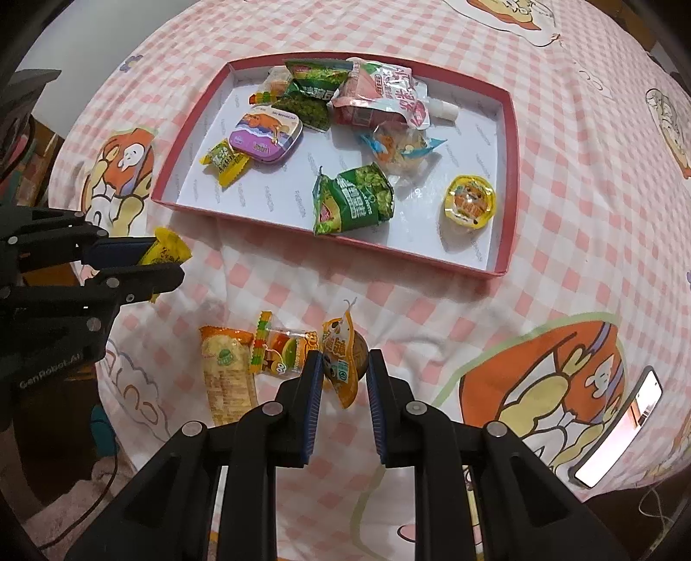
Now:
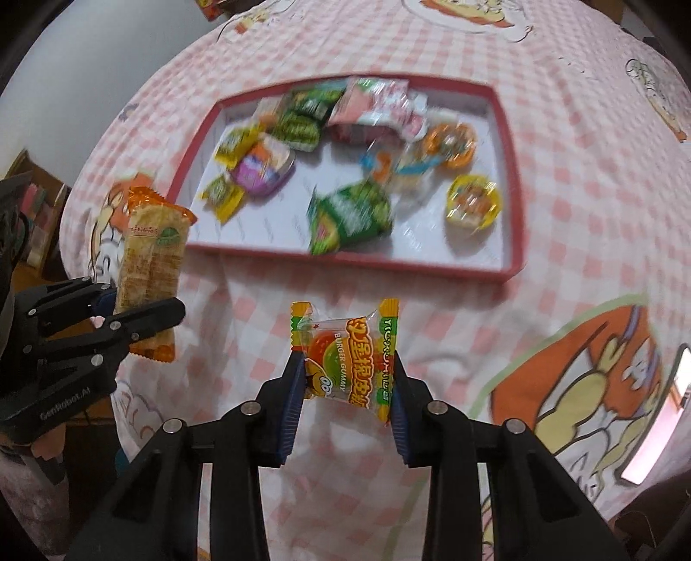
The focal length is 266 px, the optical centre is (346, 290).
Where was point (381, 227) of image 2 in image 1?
[382, 214]
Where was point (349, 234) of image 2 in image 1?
[351, 219]
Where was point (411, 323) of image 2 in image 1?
[397, 305]
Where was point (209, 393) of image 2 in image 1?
[196, 355]
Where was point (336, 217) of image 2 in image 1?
[340, 201]
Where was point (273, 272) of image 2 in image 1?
[270, 241]
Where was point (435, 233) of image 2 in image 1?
[430, 223]
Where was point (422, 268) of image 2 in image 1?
[414, 258]
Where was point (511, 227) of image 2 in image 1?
[502, 231]
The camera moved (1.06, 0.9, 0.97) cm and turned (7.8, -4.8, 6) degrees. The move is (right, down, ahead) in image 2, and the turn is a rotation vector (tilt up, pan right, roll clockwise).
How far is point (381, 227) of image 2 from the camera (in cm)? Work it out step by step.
Match in image 1: (382, 214)
Lens distortion: small
Without the rotation = (382, 214) rotated by (-7.8, 4.8, -6) degrees = (397, 247)
Disparity in y = 247 - 227 = 20 px
Pixels from centre = 247 - 290 = -43 px
Depth = (focal length · move down - pixels from centre · move ahead) / disparity = (266 · 0.9 - (-43) · 0.97) / 20 = (239.4 - (-41.71)) / 20 = 281.11 / 20 = 14.1 cm
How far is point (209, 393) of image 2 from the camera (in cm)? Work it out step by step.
Match in image 1: (196, 355)
Lens distortion: too large to triangulate
Estimated depth ≈ 19.1 cm
